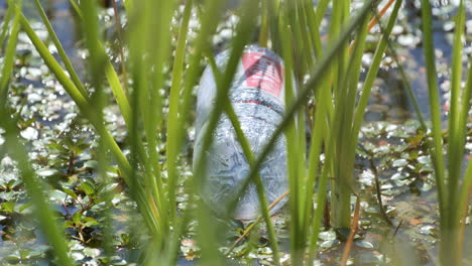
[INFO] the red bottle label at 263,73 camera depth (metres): 1.119
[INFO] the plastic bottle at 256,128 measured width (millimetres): 94
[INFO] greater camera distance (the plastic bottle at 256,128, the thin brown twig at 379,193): plastic bottle
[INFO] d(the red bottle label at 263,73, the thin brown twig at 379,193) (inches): 10.5
